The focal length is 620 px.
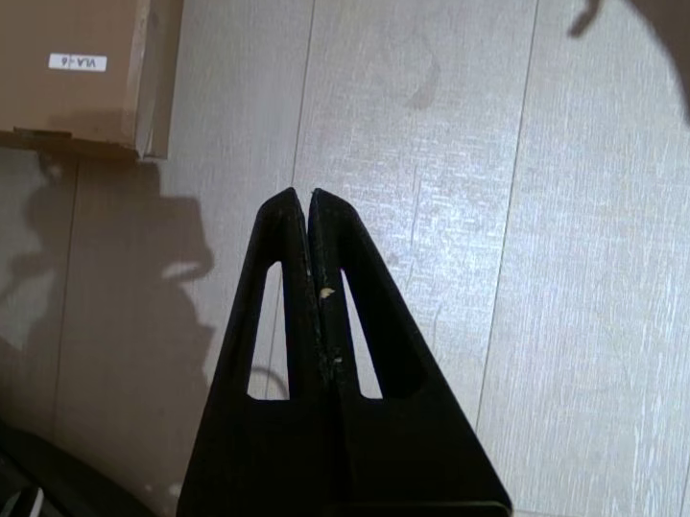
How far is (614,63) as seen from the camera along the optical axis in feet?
1.985

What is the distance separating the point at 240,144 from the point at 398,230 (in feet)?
0.543

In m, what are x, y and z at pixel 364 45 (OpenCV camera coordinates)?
(0.016, -0.194, 0.560)

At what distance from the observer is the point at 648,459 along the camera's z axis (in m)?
0.626

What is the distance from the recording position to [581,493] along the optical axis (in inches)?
24.45

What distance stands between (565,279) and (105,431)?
1.497ft

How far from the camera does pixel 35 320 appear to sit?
0.562 metres

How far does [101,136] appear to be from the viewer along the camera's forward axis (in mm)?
415

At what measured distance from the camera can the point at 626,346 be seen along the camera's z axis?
615 millimetres

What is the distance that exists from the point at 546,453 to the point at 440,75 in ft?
1.195

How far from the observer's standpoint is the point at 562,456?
616 millimetres

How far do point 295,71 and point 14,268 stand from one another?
12.94 inches

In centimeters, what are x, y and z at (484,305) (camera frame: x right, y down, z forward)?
(12.4, 4.2, 59.4)

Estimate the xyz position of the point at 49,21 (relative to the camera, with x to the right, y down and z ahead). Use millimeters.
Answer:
(-212, -171, 409)

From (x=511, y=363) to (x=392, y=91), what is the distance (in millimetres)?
273

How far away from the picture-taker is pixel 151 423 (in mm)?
580

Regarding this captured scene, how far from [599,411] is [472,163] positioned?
0.851ft

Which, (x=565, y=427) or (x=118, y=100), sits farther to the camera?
(x=565, y=427)

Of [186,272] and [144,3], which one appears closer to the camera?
[144,3]

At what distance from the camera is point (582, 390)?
613 millimetres
